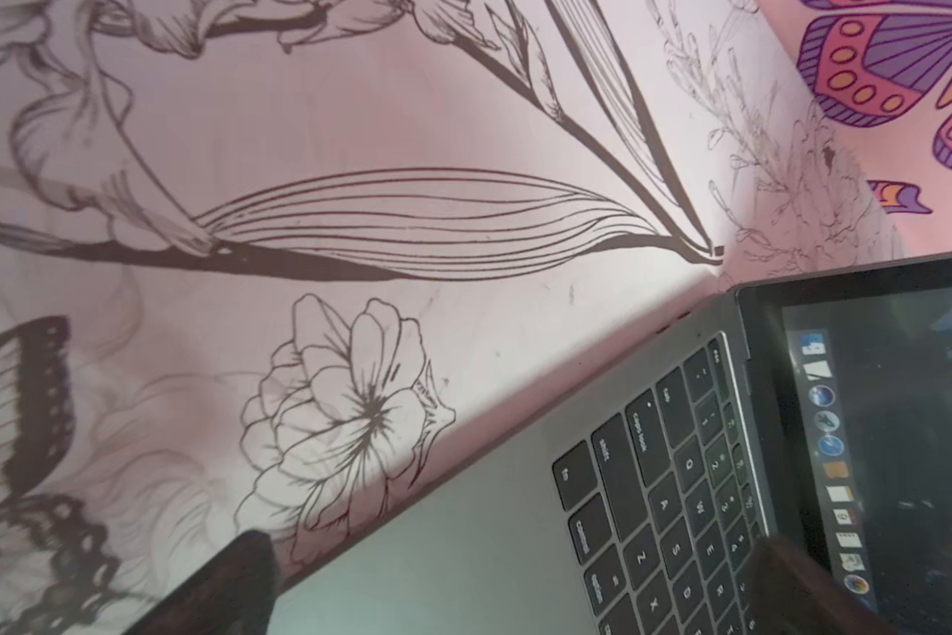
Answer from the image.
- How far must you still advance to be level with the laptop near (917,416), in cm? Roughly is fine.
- Approximately 9 centimeters
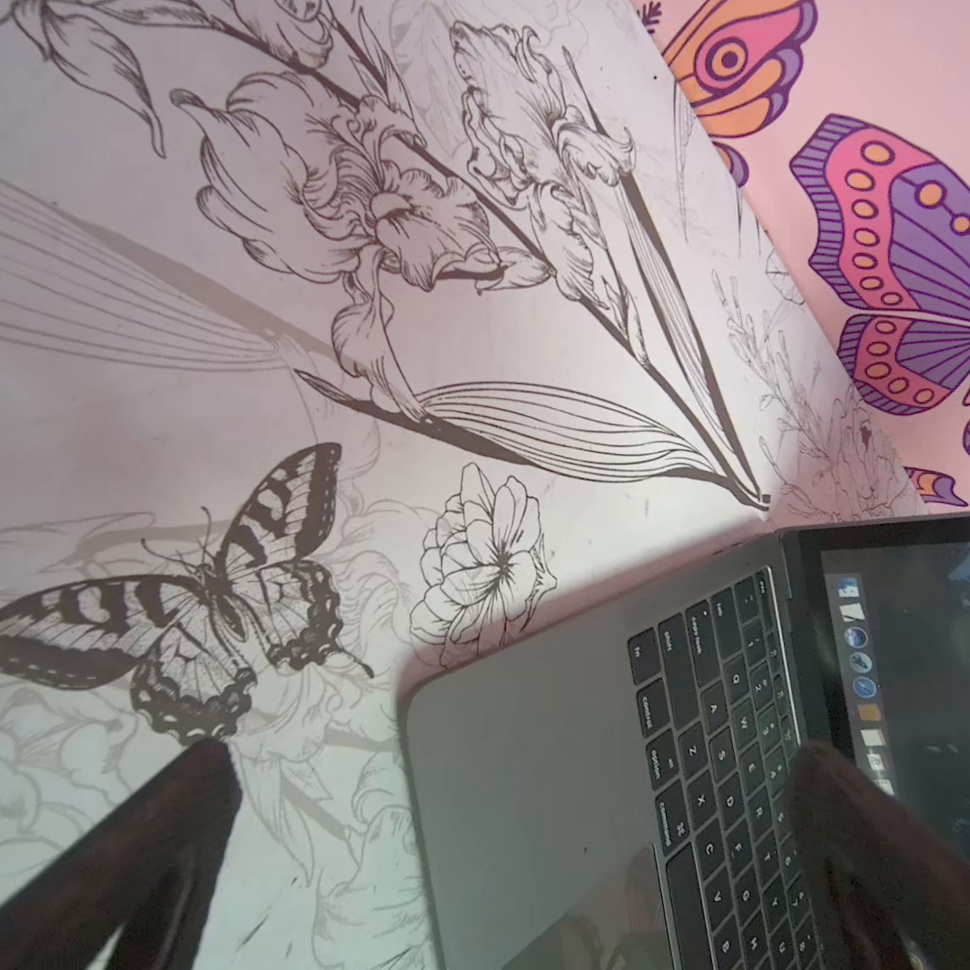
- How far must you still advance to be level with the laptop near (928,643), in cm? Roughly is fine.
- Approximately 13 centimeters
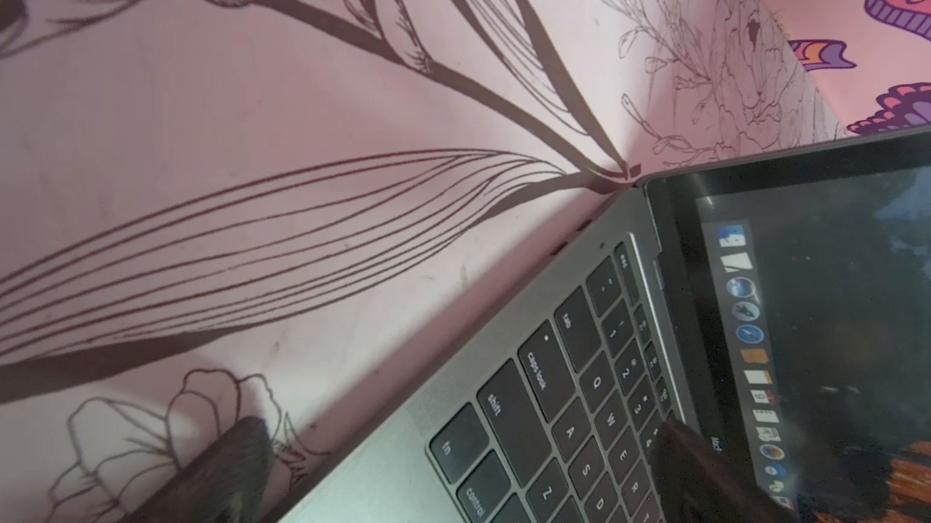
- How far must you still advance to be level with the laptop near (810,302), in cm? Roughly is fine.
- Approximately 6 centimeters
